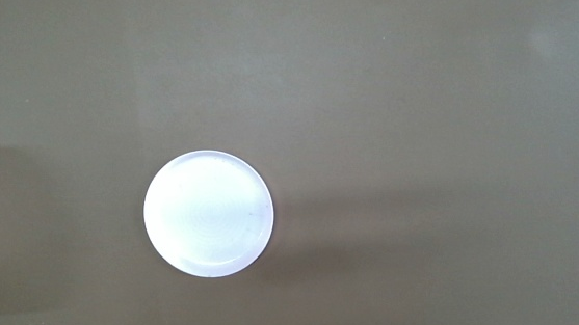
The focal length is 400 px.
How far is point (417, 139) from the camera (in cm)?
56.3
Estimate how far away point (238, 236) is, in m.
0.588
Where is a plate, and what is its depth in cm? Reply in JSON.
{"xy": [207, 202], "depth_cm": 58.3}
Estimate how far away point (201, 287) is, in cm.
60.8
